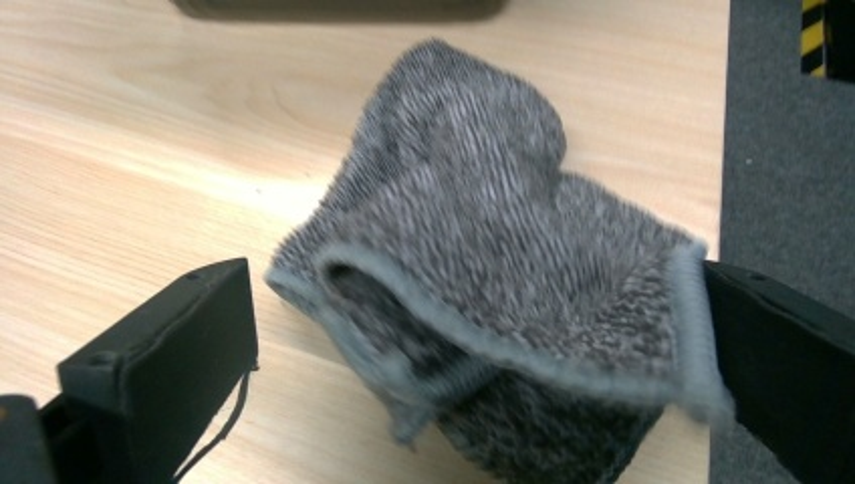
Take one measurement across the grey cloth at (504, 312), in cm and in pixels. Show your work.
Actual size ~ 11.4 cm
Endpoints: (394, 434), (614, 193)
Size in pixels = sqrt((614 - 394)**2 + (434 - 193)**2) = 326 px
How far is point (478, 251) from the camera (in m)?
0.12
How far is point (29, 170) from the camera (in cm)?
20.0
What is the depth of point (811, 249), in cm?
84.6
